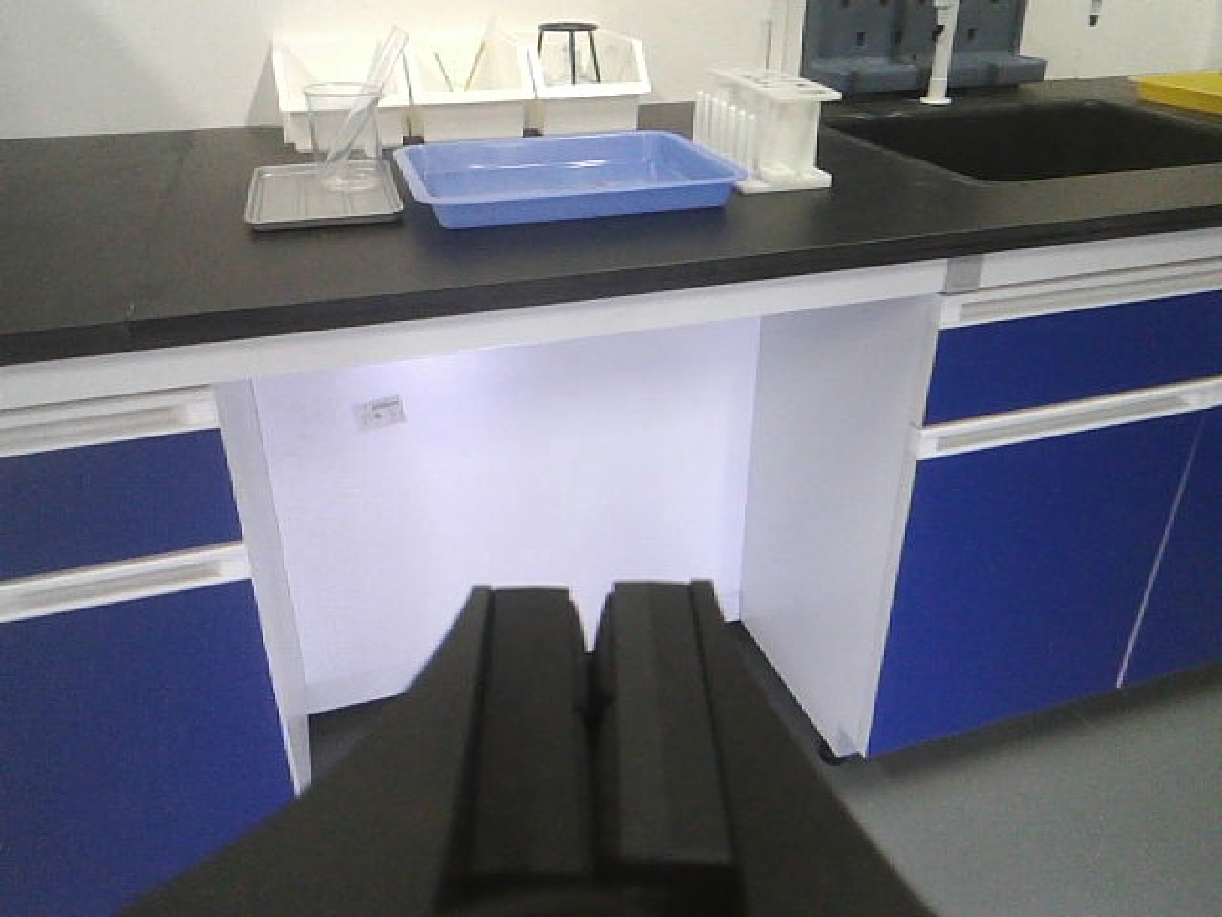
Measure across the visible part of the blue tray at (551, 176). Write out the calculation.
Physical size ≈ 32.5 cm
Edges: (410, 188), (729, 163)
Size in pixels = √((729 - 410)² + (188 - 163)²) = 320 px
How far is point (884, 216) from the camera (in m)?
0.900
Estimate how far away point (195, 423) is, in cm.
74.5
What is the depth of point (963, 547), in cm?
107.5
